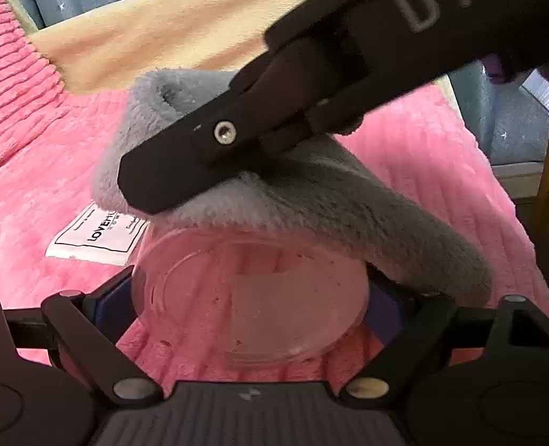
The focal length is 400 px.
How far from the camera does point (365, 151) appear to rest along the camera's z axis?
0.304 meters

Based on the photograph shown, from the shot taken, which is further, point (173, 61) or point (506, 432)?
point (173, 61)

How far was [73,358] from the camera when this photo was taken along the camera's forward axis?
0.071 meters

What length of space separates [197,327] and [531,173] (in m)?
0.923

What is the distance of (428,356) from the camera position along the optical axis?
0.245 feet

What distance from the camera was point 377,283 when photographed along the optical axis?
117mm

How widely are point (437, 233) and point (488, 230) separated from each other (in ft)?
0.416

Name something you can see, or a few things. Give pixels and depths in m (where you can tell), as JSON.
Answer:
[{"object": "clear container", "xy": [252, 296]}, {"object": "grey cloth", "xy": [331, 206], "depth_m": 0.109}]

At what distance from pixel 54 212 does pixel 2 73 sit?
1.058 feet

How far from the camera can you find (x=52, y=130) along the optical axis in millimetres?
479

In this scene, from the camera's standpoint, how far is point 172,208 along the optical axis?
10.9 centimetres

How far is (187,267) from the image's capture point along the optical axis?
0.124 m

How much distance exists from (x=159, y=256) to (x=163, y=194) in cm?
2.4

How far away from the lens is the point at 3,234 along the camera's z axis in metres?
0.273

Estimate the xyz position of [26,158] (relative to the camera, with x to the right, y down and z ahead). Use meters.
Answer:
(-0.306, -0.073, 0.412)

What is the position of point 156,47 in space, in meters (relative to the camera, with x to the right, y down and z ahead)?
(-0.176, -0.261, 0.526)

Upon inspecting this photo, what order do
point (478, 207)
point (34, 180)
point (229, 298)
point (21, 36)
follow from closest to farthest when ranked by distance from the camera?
point (229, 298)
point (478, 207)
point (34, 180)
point (21, 36)

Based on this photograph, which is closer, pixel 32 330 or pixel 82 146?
pixel 32 330
